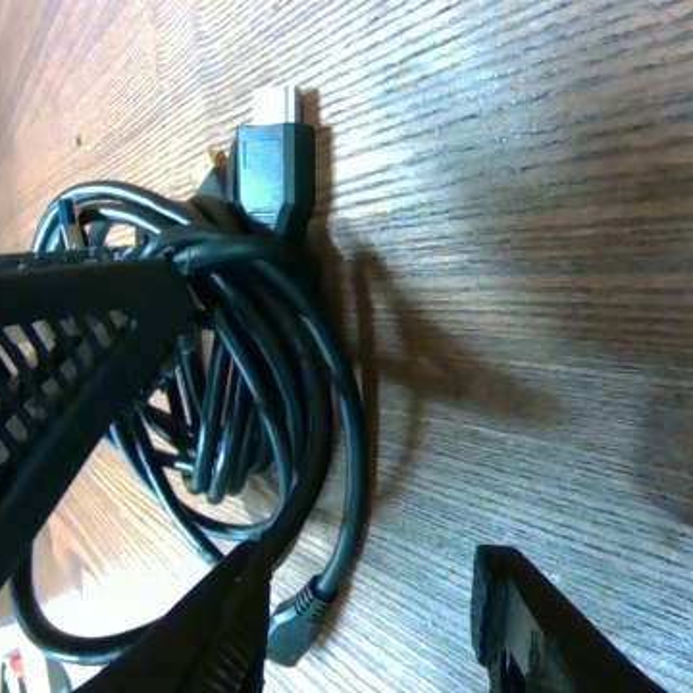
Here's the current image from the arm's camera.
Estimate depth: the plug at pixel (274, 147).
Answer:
The depth is 15.8 cm.
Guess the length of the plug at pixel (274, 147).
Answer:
Probably 3.9 cm.
